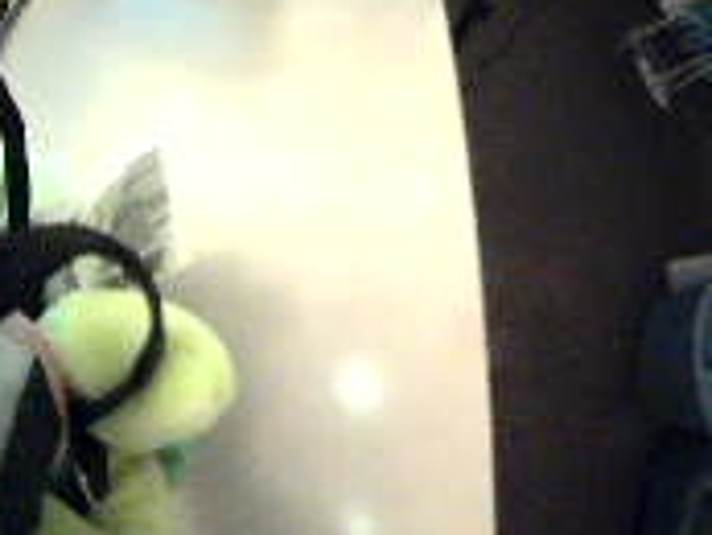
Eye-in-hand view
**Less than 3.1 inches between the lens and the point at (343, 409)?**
No

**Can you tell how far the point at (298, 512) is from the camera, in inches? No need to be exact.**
Approximately 5 inches

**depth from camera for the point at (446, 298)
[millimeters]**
Approximately 130 millimeters

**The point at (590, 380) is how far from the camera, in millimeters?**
Approximately 627 millimeters

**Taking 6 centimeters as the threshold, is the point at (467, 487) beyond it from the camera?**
Yes

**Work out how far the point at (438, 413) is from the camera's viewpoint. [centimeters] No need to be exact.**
Approximately 12 centimeters

